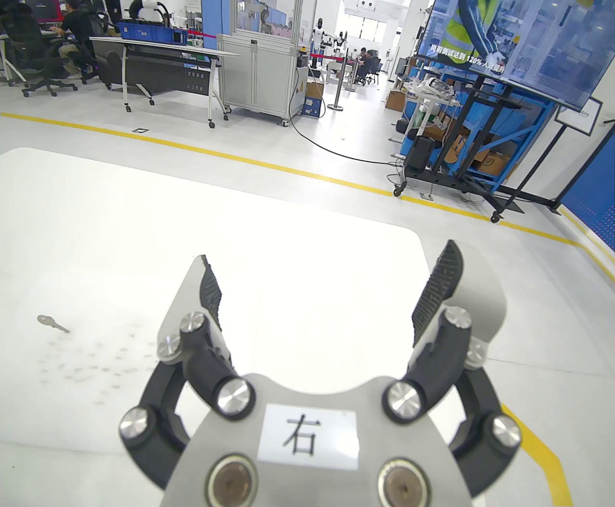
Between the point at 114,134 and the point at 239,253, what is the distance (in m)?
2.68

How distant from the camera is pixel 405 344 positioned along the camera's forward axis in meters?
0.32

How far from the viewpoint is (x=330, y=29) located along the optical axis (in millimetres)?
5090

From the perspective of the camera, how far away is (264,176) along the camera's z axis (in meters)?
1.93

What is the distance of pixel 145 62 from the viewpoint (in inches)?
93.39

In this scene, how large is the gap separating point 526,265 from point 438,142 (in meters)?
1.47

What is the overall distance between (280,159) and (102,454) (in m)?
2.28

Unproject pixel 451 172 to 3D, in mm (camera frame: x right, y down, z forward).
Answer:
(1381, -690, 2344)

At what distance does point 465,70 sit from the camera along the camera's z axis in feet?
5.30

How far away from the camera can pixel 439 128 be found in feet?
8.03

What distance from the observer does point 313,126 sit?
314.0 centimetres

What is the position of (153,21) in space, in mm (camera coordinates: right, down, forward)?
(-2109, -2772, 2601)

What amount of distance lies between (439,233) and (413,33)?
620.3 cm

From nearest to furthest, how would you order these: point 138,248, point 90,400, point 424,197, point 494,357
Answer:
point 90,400
point 138,248
point 494,357
point 424,197

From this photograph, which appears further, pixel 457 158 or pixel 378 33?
pixel 378 33

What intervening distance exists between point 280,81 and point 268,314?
3.22 m

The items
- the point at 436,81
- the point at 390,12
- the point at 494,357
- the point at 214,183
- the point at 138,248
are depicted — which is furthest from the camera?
the point at 390,12

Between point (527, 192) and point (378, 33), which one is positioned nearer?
point (527, 192)

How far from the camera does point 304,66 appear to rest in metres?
3.07

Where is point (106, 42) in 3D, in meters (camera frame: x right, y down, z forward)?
(-2.787, -2.581, 2.614)

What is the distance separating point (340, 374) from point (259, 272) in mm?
184

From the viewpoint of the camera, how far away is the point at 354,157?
8.519ft

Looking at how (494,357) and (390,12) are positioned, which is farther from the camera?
(390,12)
